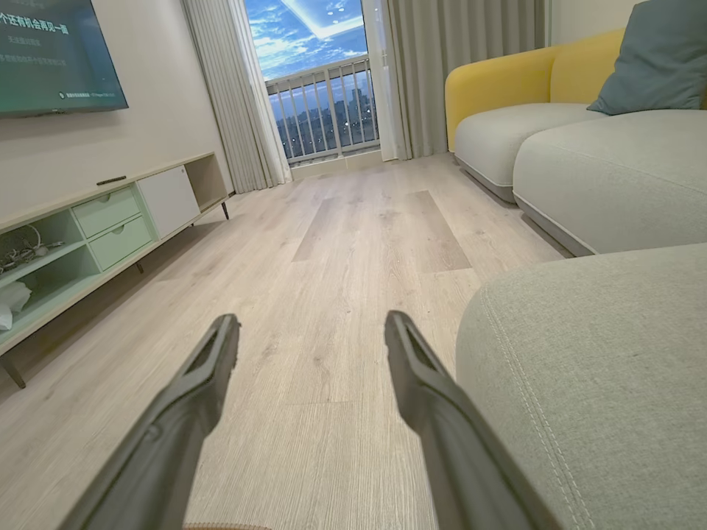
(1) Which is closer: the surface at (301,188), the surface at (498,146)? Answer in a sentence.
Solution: Between the surface at (301,188) and the surface at (498,146), the one more in the foreground is the surface at (498,146).
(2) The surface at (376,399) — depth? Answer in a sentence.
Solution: The depth of the surface at (376,399) is 0.81 m.
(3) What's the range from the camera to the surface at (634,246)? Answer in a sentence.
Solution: From the lens, the surface at (634,246) is about 0.85 m away.
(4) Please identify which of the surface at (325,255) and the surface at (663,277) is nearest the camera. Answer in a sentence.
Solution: Looking at the surface at (325,255) and the surface at (663,277), what sits nearer the lens is the surface at (663,277).
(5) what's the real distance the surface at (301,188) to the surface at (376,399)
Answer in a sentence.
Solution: The segment joining the surface at (301,188) and the surface at (376,399) has a length of 2.67 m.
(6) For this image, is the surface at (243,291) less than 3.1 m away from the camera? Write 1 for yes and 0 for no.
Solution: 1
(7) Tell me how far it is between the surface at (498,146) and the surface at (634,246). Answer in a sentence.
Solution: As the crow flies, the surface at (498,146) to the surface at (634,246) is 0.99 m.
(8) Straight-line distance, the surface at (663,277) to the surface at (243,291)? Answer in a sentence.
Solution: The distance separating the surface at (663,277) and the surface at (243,291) is roughly 1.30 m.
